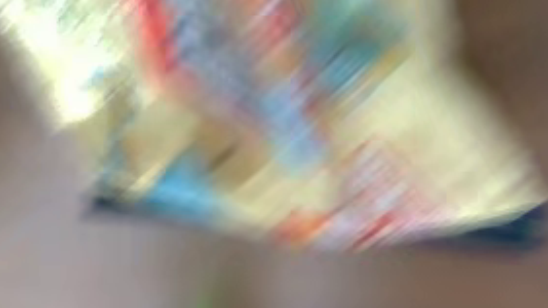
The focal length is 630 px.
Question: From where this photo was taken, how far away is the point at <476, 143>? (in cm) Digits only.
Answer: 17.8

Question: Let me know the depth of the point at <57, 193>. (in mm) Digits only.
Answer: 260

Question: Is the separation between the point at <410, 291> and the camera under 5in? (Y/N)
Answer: N

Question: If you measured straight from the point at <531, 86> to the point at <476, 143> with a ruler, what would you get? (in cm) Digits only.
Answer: 2.3

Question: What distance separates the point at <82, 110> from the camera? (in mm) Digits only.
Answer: 197

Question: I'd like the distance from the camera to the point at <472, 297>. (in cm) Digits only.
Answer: 24.6

